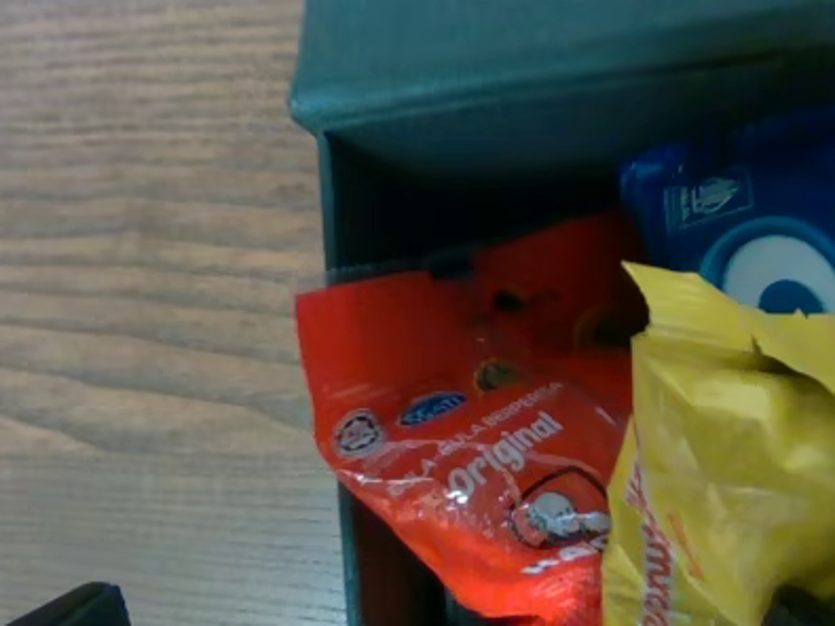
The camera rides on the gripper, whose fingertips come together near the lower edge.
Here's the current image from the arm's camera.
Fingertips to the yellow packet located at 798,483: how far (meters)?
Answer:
0.051
